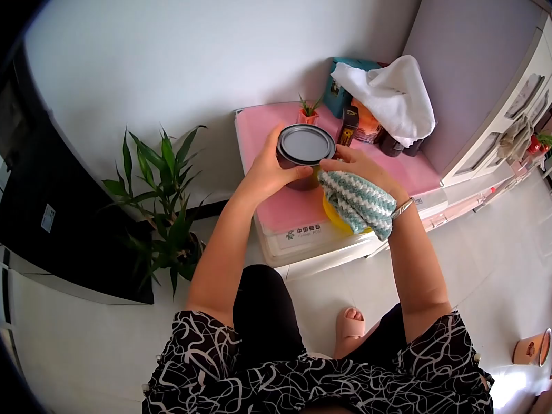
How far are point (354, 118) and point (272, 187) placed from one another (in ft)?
0.688

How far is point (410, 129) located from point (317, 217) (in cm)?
25.2

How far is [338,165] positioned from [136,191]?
40.6 centimetres

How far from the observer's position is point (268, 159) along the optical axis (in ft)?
1.007

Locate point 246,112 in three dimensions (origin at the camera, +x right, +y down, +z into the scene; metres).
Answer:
(-0.078, -0.235, 0.491)

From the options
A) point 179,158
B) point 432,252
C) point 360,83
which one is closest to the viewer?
point 432,252

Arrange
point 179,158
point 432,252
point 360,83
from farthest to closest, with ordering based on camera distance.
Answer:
point 179,158
point 360,83
point 432,252

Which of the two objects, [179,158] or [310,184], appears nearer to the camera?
[310,184]

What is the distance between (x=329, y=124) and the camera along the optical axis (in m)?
0.485

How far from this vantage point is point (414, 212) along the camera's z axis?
0.237 m

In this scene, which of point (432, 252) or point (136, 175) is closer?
point (432, 252)

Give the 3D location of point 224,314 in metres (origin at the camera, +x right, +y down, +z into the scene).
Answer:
(-0.081, 0.160, 0.284)

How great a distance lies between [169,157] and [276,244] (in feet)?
0.896

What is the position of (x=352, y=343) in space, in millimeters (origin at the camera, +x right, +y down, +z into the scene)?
(245, 465, 576)

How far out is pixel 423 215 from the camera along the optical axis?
1.227 feet

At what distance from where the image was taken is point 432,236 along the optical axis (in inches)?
35.60

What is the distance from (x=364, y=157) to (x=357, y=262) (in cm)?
62.9

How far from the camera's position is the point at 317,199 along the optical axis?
1.193 ft

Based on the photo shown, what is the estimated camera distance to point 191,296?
0.284 metres

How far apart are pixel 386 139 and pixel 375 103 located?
4.37 inches

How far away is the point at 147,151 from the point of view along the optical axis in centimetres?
37.4

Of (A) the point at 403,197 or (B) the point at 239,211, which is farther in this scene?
(B) the point at 239,211

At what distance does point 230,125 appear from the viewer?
0.504 metres
